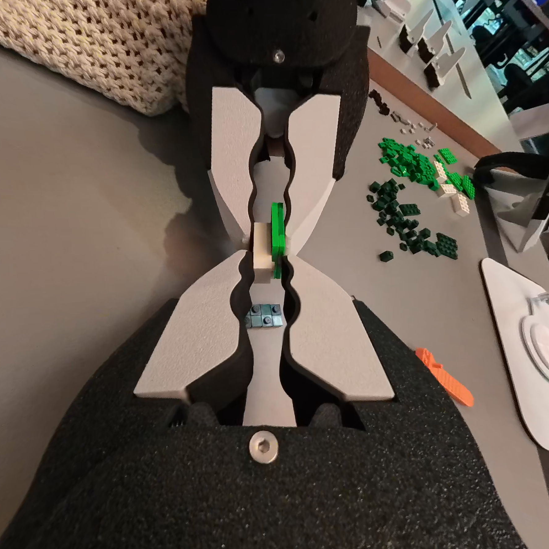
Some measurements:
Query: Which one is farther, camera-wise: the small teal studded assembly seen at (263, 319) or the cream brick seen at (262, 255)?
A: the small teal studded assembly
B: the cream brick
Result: A
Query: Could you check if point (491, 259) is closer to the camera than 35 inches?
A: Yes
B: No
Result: A
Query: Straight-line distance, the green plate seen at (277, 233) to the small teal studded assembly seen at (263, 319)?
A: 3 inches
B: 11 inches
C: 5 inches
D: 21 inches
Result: A
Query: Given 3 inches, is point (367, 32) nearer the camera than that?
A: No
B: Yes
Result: A
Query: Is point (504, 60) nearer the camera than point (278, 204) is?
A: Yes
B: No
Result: B
